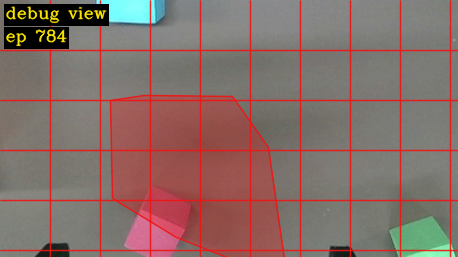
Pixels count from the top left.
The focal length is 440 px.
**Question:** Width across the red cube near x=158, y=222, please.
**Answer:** 6.0 centimeters

